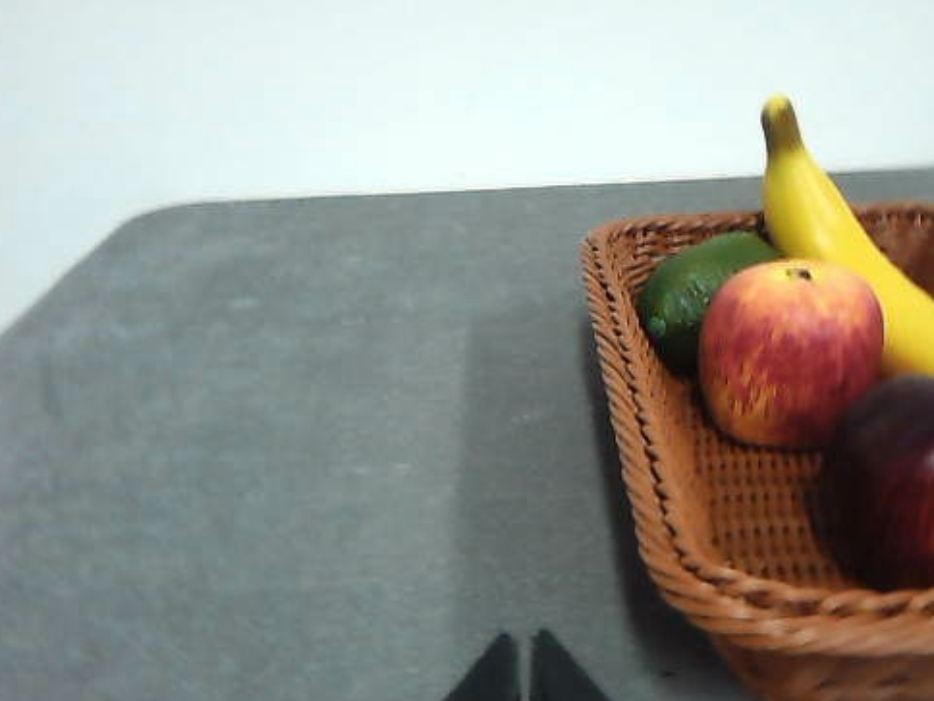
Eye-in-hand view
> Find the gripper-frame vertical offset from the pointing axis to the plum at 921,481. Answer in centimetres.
down 2.8 cm
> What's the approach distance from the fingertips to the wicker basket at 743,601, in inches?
3.2 in
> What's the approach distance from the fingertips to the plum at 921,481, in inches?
5.1 in
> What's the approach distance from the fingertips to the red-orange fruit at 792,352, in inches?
8.1 in
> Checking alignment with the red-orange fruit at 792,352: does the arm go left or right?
right
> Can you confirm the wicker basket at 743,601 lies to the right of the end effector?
yes
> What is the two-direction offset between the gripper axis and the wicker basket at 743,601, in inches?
right 2.0 in, then down 1.5 in
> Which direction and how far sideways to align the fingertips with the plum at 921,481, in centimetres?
right 11.3 cm
